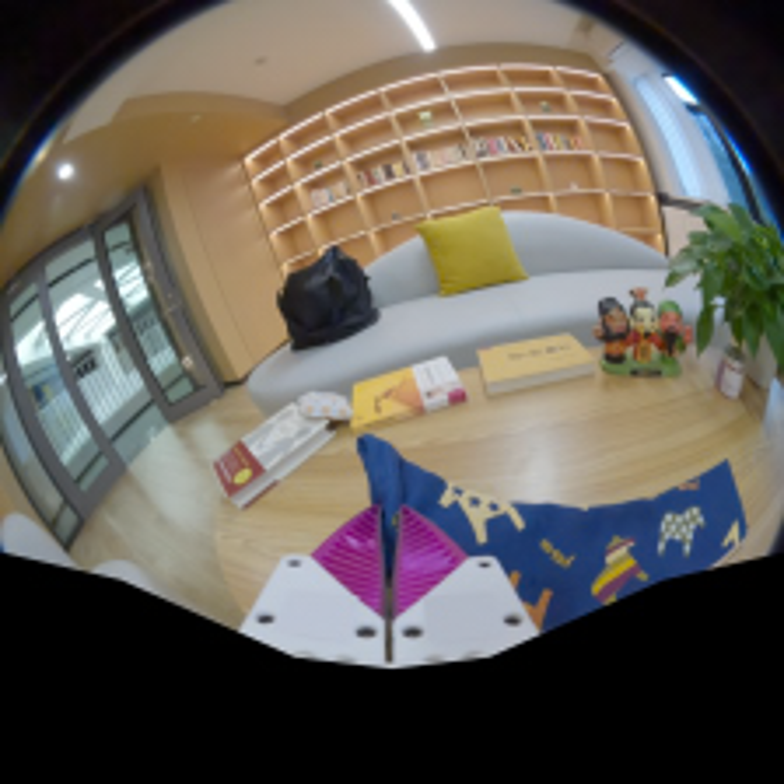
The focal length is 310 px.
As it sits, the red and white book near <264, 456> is 4.4 cm tall.
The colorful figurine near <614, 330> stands 11.9 cm high.
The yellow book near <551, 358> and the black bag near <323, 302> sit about 83.8 cm from each other.
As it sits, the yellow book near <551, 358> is 3.1 cm tall.
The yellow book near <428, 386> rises 2.7 cm from the table.
